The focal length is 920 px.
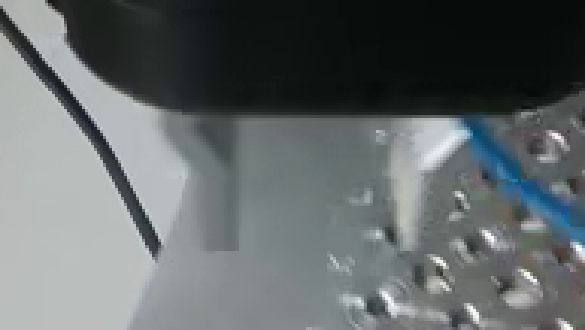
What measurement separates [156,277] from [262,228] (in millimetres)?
31

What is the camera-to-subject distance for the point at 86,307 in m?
1.05

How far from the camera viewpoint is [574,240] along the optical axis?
0.710ft

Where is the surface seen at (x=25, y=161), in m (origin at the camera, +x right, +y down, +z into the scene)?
(-0.351, -0.004, 1.199)

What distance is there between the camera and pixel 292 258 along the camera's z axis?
232mm

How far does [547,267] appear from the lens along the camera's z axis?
8.43 inches

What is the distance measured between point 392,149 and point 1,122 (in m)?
1.10

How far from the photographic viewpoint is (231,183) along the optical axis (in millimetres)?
250

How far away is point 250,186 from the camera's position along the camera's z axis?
24.8 cm

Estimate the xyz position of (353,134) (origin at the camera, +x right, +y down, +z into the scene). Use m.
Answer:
(0.016, -0.008, 0.249)

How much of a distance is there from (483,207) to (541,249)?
0.058ft

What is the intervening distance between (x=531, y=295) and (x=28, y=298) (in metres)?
0.95

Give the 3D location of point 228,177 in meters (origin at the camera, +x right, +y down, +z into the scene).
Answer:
(-0.017, 0.003, 0.251)

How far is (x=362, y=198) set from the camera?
0.24m

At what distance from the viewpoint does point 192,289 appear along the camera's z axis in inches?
9.20

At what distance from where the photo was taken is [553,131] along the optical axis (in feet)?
0.77

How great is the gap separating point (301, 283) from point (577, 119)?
0.08m
